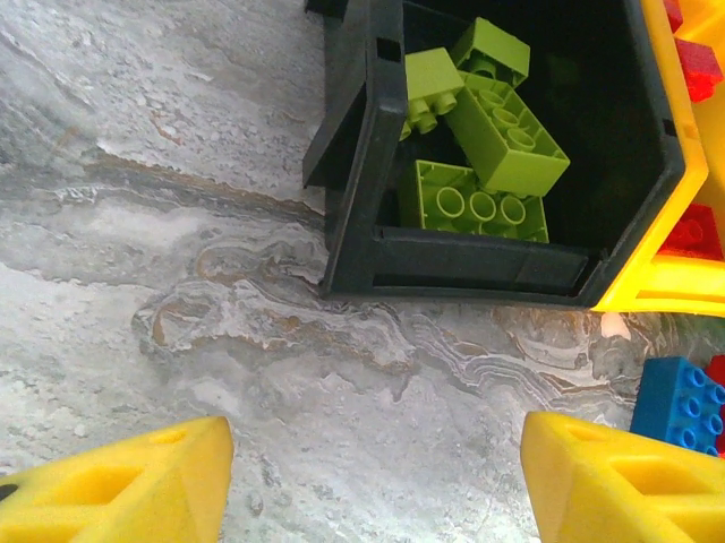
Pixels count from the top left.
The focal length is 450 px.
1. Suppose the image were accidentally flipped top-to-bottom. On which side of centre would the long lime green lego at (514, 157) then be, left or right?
Right
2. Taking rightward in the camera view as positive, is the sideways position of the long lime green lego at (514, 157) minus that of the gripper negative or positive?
Positive
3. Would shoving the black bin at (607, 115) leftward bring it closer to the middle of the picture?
Yes
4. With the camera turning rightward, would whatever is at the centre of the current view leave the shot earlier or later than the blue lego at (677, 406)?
Earlier
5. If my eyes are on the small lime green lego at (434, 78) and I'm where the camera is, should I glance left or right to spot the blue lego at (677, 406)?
Right
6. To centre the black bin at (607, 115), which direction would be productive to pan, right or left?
Right
